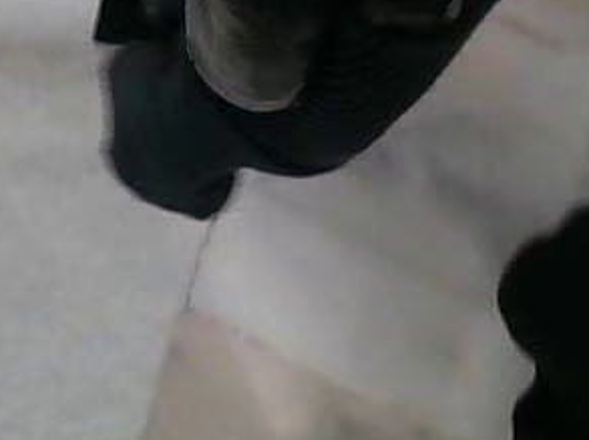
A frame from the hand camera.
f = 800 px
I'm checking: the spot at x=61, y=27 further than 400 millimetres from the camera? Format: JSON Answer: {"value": true}
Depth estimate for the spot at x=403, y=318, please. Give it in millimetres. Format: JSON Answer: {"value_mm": 680}
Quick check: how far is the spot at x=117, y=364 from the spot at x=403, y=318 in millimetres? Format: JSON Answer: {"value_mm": 240}
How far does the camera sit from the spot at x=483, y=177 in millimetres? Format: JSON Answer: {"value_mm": 658}
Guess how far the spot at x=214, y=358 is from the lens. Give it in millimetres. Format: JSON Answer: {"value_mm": 682}
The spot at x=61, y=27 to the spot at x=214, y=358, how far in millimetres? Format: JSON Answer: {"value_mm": 297}
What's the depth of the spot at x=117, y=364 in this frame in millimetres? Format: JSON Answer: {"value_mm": 680}
